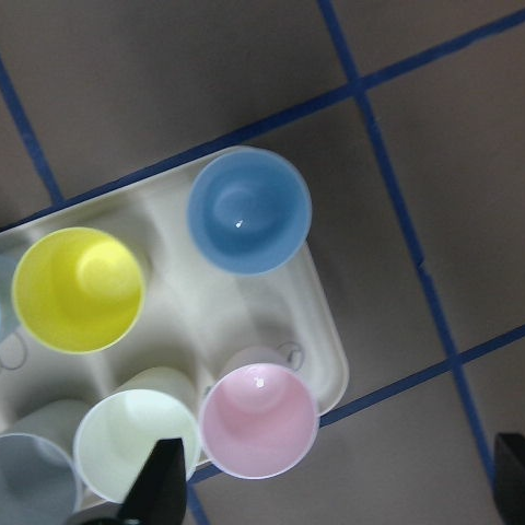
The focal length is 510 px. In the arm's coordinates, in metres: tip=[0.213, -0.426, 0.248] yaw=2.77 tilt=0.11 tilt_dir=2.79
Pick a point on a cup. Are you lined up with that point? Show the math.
Cup: pixel (18, 480)
Spot straight below the gripper: (280, 307)
Offset right in the image: about -0.187 m
Offset up in the image: about -0.112 m
Image right, in the arm's axes = (cos(yaw), sin(yaw)) = (cos(2.77), sin(2.77)) = (-0.932, 0.363)
Image up, in the arm's axes = (-sin(yaw), cos(yaw)) = (-0.363, -0.932)
Move = offset right * image right + offset up * image up = -0.187 * (-0.932, 0.363) + (-0.112) * (-0.363, -0.932) = (0.215, 0.037) m
New position = tip + move = (0.213, -0.426) + (0.215, 0.037) = (0.428, -0.389) m
Distance to move = sqrt(0.215^2 + 0.037^2) = 0.218 m
Lined up (within 0.02 m)? 0.218 >= 0.02, so no
